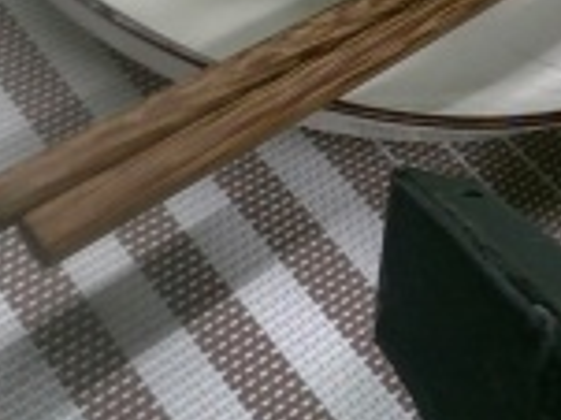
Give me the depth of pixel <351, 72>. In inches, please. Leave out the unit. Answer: 4.9
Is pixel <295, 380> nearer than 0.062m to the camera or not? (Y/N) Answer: N.
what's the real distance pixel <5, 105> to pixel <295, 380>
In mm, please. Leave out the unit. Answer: 72
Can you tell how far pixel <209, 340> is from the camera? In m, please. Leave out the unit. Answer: 0.138
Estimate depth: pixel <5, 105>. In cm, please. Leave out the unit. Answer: 14.5
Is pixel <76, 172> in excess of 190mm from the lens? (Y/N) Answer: N.
